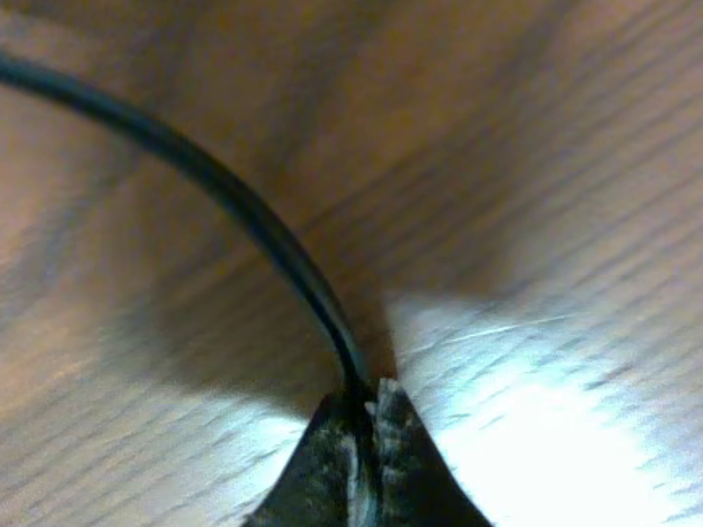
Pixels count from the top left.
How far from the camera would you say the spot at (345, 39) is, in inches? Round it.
3
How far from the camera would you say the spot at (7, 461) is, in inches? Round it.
4
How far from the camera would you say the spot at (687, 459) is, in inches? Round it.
4
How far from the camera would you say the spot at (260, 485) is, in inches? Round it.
4
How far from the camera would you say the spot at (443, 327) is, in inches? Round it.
4
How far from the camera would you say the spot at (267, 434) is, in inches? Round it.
4
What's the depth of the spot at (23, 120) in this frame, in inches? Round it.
3
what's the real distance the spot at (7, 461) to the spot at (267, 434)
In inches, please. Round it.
2
